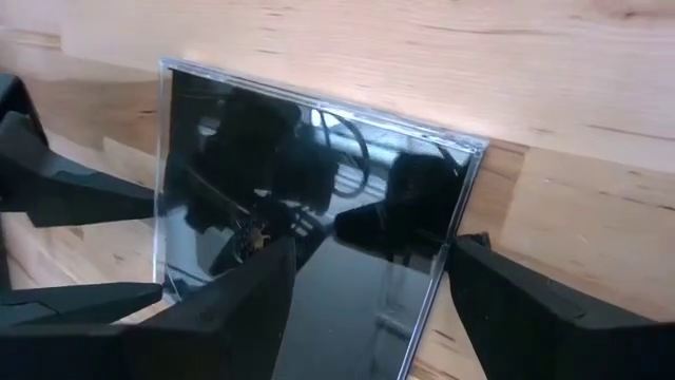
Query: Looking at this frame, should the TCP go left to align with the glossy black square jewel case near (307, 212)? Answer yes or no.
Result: Yes.
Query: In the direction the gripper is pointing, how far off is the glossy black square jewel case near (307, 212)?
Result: Approx. 1.9 cm.
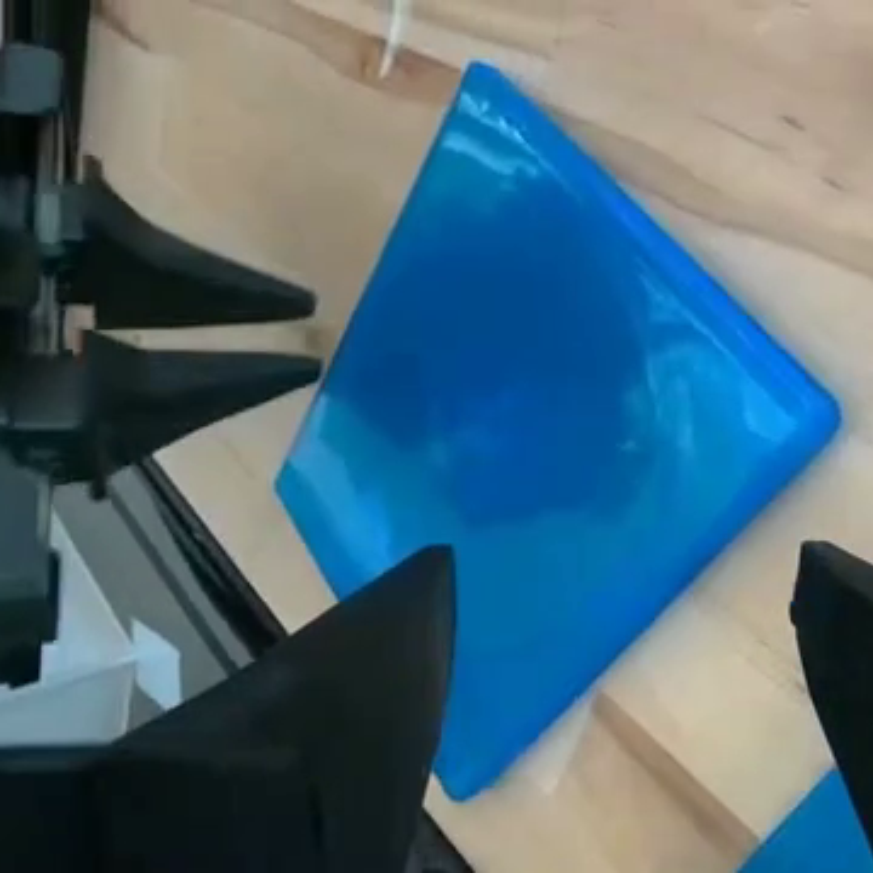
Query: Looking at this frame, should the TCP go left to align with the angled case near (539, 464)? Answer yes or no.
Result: Yes.
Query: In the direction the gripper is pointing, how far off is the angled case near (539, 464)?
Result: Approx. 10.1 cm.
